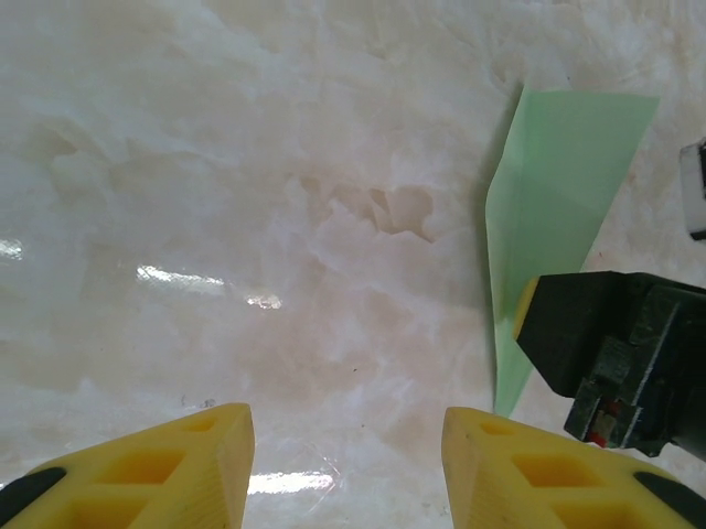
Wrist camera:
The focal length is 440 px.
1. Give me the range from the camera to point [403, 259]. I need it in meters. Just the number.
0.220
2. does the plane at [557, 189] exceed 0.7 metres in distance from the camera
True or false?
False.
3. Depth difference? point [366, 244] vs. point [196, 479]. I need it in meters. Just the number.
0.147
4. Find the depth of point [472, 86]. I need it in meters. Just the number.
0.241
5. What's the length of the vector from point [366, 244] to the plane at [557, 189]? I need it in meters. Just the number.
0.152
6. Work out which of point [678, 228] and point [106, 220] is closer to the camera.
point [106, 220]
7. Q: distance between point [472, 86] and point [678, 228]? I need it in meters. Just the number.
0.256
